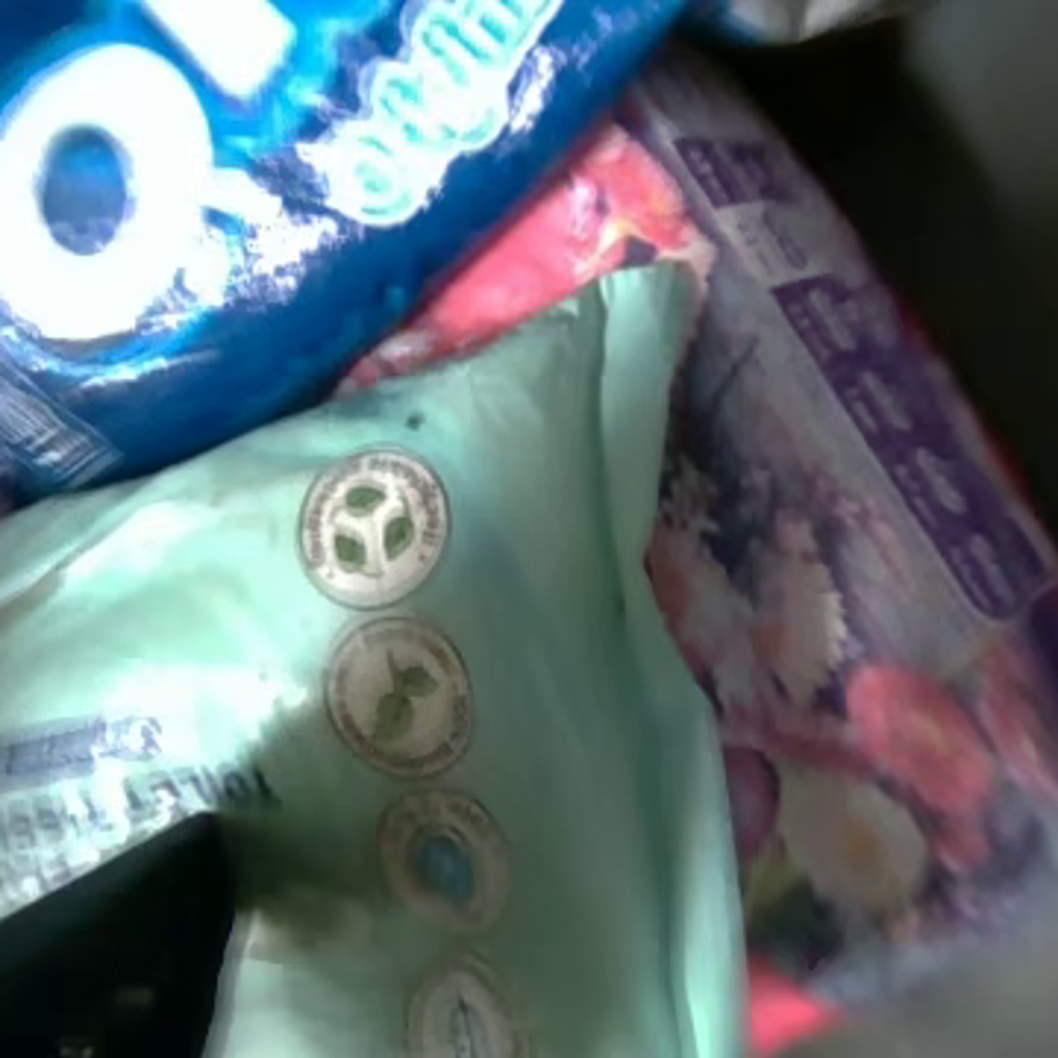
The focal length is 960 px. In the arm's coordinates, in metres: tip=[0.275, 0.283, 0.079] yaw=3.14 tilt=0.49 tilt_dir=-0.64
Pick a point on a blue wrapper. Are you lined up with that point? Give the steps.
Blue wrapper: pixel (101, 210)
Where the gripper would land: (656, 868)
Error right in the picture ≈ -0.051 m
Error up in the picture ≈ 0.064 m
Picture right, in the arm's axes = (cos(yaw), sin(yaw)) = (cos(3.14), sin(3.14)) = (-1.000, 0.002)
Picture up, in the arm's axes = (-sin(yaw), cos(yaw)) = (-0.002, -1.000)
Move = error right · picture right + error up · picture up = -0.051 · (-1.000, 0.002) + 0.064 · (-0.002, -1.000) = (0.051, -0.064) m
Goal = tip + move = (0.275, 0.283) + (0.051, -0.064) = (0.326, 0.219) m
Length of the move = √(0.051² + (-0.064)²) = 0.082 m
Lined up (within 0.02 m)? 0.082 ≥ 0.02, so no
